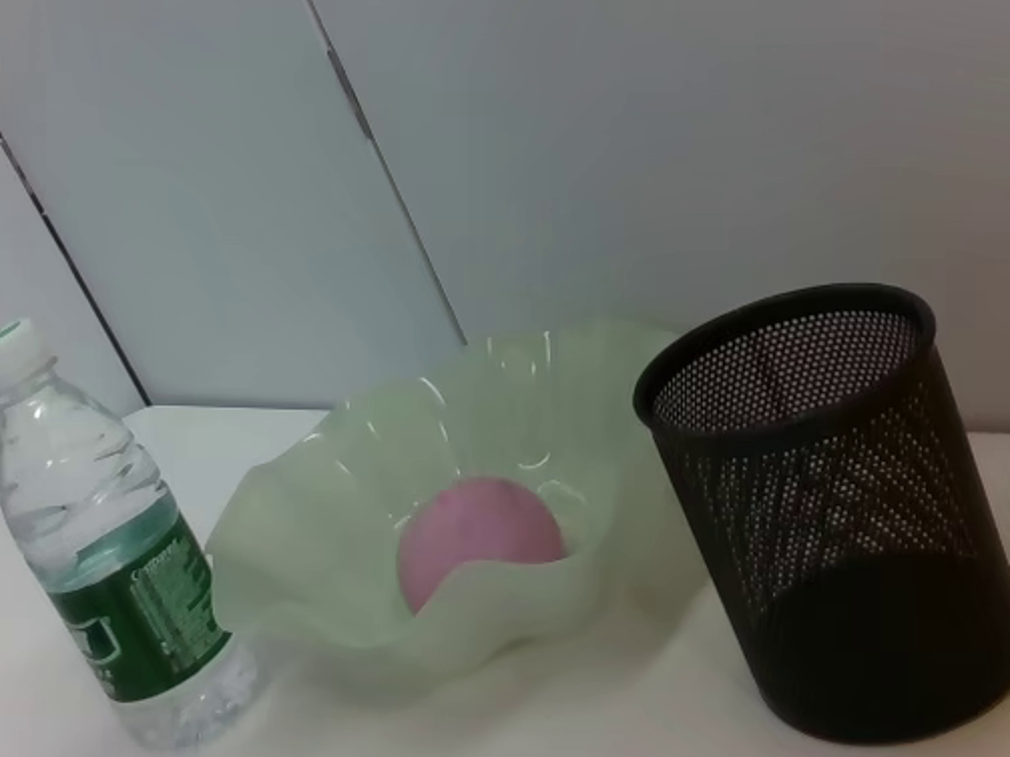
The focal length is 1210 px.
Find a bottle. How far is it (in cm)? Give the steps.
Position in the image: (115, 557)
Edges: (33, 570), (172, 497)
Apparent size = √((172 - 33)² + (570 - 497)²) = 157 px
Physical size ≈ 5.7 cm
Distance from the camera = focal length · physical size / apparent size = 1210 · 5.7 / 157 = 43.9 cm
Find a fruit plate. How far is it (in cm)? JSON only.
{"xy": [531, 408], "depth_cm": 56.1}
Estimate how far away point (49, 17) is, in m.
0.755
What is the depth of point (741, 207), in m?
0.468
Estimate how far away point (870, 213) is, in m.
0.433
